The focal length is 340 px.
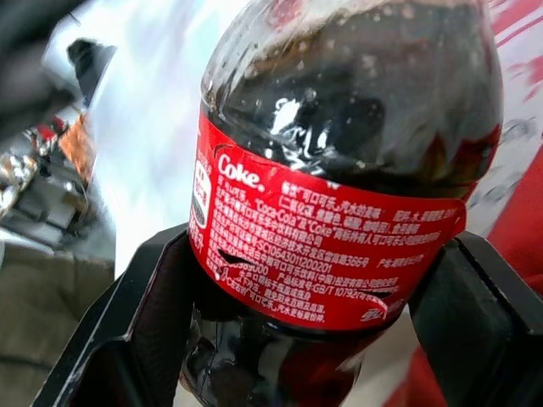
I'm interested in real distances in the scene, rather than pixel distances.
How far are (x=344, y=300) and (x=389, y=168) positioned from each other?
0.087 ft

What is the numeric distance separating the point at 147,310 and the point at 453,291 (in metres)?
0.061

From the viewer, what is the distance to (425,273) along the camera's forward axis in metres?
0.071

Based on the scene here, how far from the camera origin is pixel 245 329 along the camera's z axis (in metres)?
0.071

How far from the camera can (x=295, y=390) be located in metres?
0.077

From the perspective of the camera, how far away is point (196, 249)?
72 mm

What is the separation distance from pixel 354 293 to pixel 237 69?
0.048 m

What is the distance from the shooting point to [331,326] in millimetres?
65

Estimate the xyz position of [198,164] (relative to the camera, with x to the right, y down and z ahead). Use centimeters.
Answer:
(-1.4, -0.8, 6.8)

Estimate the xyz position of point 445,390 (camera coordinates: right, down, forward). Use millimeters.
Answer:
(38, 39, 70)

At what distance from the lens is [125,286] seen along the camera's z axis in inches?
2.52

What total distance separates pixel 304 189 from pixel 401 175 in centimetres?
1.6

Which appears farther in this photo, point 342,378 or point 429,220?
point 342,378

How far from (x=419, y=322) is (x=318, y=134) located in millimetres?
55

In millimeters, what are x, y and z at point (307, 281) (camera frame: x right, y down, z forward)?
(7, 14, 61)

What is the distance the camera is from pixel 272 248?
0.196 feet

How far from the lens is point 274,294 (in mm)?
64

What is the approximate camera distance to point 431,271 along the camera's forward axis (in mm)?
76
